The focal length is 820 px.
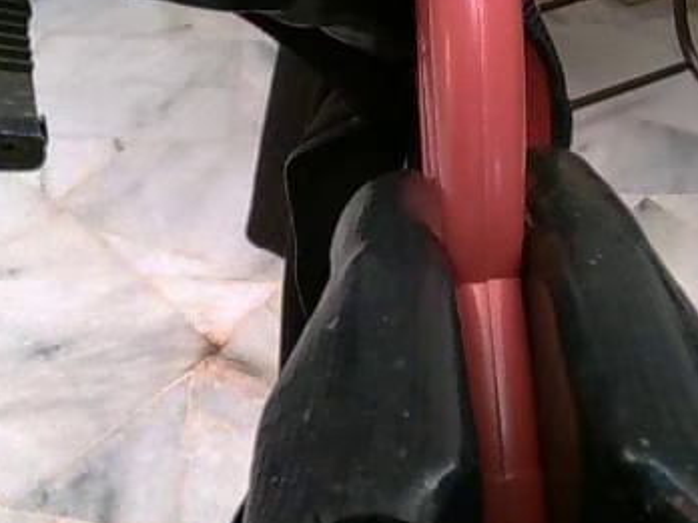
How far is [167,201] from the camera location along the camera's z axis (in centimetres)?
120.8

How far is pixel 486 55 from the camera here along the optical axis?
0.242 ft

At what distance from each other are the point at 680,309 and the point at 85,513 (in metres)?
0.90

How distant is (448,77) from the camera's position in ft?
0.24

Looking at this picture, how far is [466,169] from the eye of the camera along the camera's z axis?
7.5 cm

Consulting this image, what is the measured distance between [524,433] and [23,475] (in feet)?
3.07

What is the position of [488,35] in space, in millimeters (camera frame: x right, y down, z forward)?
(13, -21, 74)

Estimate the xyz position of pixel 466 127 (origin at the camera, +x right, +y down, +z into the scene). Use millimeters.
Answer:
(11, -12, 75)

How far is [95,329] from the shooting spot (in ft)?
3.41

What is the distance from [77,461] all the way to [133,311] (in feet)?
0.72

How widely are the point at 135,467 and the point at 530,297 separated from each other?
0.90m

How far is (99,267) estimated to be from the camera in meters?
1.11

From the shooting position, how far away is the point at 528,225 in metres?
0.08

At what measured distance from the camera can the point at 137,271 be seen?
1113 millimetres

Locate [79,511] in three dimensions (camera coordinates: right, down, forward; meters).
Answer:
(-0.289, 0.269, 0.874)

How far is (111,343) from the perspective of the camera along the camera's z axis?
102.6 cm
